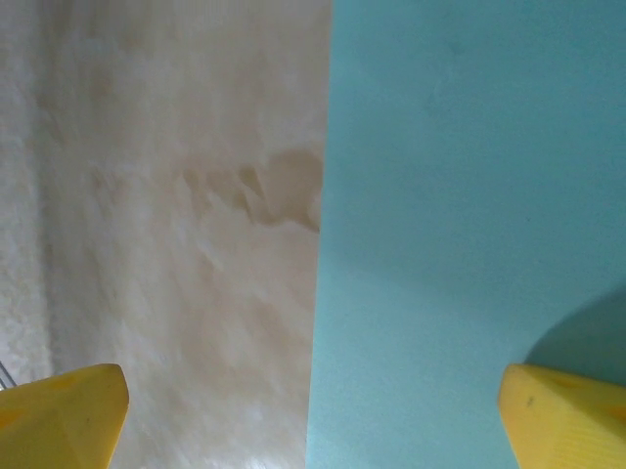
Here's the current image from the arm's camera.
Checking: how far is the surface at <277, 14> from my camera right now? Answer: Roughly 12.1 cm.
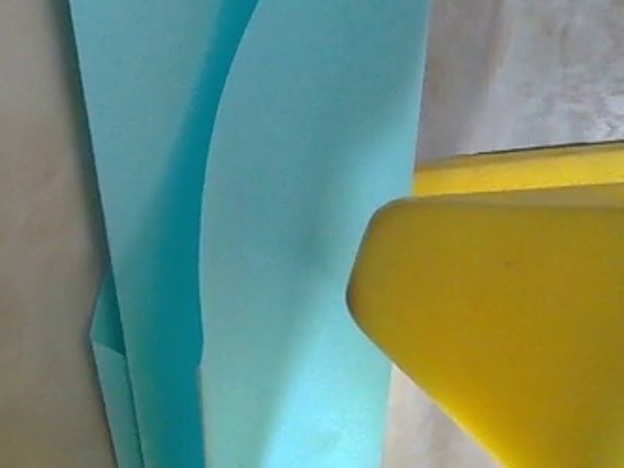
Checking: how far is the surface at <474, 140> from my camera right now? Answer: Roughly 18.3 cm.
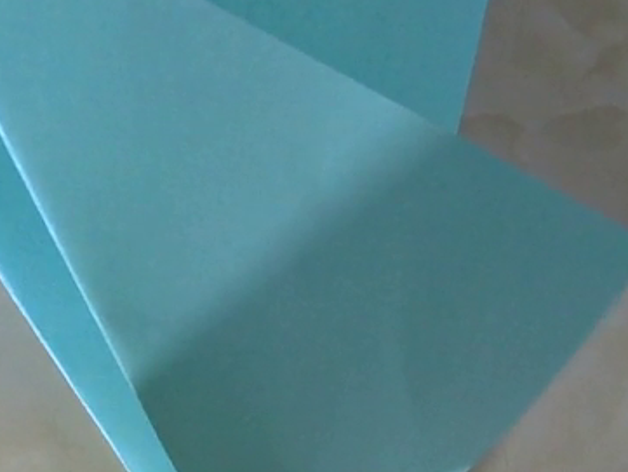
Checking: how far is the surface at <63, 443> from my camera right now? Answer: Roughly 9.6 cm.
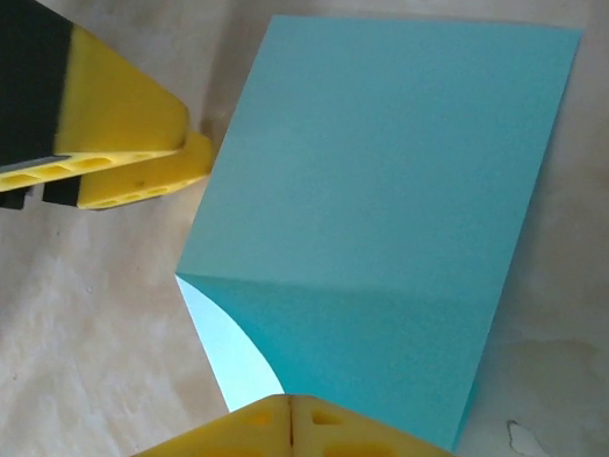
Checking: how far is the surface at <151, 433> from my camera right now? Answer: Roughly 20.9 cm.
